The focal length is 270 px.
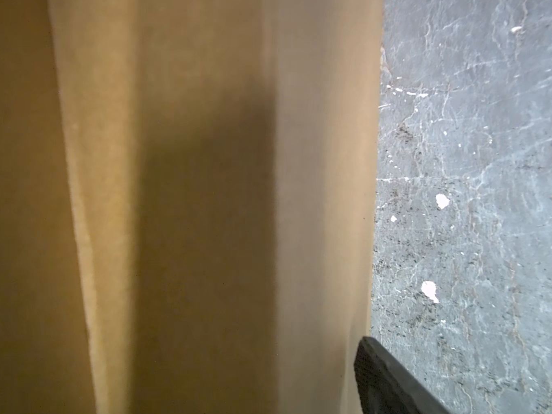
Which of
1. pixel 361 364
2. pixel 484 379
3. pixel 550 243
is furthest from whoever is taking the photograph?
pixel 484 379

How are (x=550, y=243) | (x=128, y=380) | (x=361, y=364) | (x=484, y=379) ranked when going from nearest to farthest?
(x=128, y=380)
(x=361, y=364)
(x=550, y=243)
(x=484, y=379)

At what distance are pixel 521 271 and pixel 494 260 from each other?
0.011m

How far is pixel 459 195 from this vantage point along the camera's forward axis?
0.164 m

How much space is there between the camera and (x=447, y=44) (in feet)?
0.512

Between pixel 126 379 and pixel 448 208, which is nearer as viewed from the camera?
pixel 126 379

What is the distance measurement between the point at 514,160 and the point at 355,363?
13.1 cm

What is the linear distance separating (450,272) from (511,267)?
0.027 metres

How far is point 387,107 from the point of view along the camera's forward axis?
0.174 metres

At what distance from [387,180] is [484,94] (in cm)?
6.1

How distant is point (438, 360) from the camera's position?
0.182 m

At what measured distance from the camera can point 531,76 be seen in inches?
5.66

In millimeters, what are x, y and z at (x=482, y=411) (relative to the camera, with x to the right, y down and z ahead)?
(120, 113, 176)

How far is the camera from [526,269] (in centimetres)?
15.6

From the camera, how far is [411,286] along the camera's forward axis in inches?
7.20

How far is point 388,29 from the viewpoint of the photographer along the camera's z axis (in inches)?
6.59

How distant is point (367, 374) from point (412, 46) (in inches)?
6.40

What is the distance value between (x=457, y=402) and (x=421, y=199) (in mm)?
119

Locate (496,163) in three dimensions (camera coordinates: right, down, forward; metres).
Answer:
(0.115, -0.022, 0.155)

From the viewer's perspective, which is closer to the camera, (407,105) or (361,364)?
(361,364)

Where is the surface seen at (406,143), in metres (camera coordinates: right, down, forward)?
(0.078, -0.036, 0.172)

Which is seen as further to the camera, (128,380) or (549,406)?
(549,406)

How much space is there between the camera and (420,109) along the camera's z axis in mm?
166
